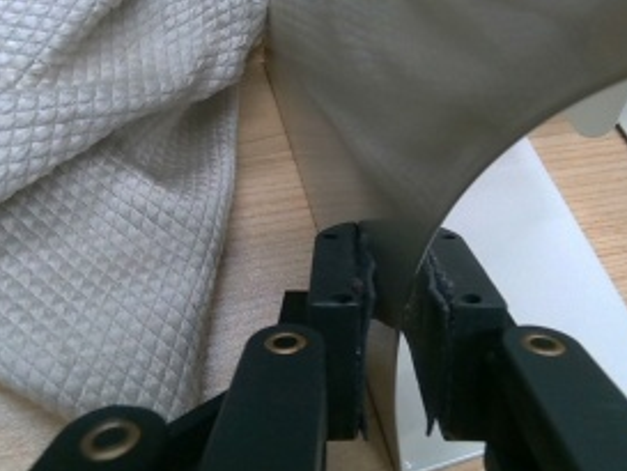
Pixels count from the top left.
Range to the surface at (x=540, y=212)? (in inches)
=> 6.2 in
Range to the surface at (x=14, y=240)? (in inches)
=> 4.2 in
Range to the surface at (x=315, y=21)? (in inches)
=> 3.8 in
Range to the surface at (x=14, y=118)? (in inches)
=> 3.9 in
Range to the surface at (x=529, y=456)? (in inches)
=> 2.4 in
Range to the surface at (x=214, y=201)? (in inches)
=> 4.8 in
